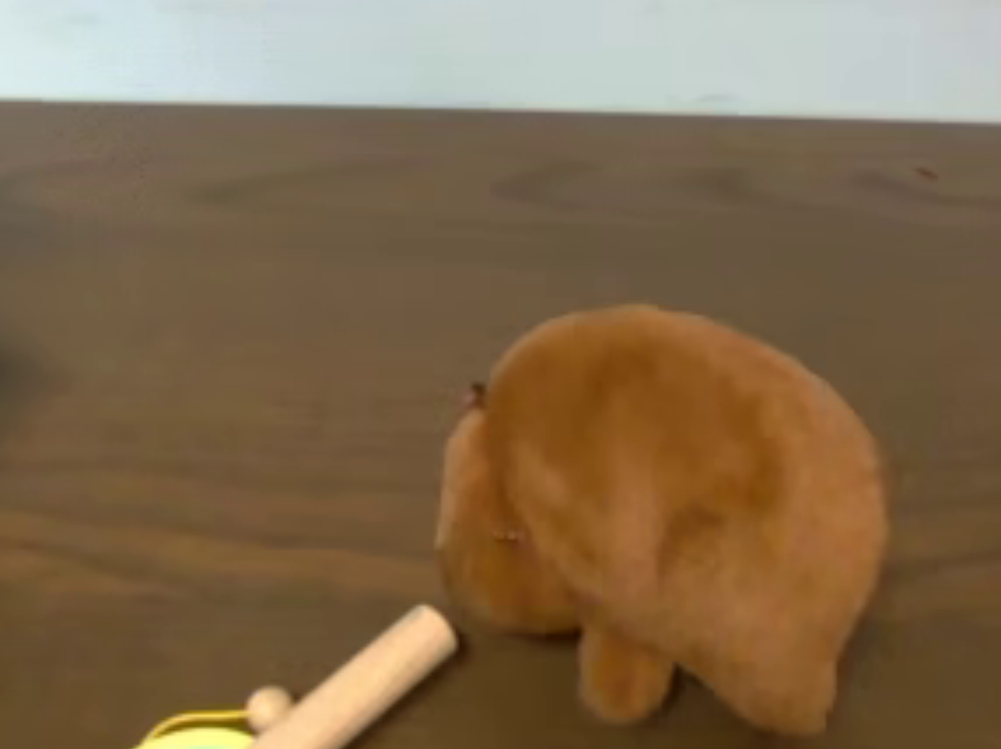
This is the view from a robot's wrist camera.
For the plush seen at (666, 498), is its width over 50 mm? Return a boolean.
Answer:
true
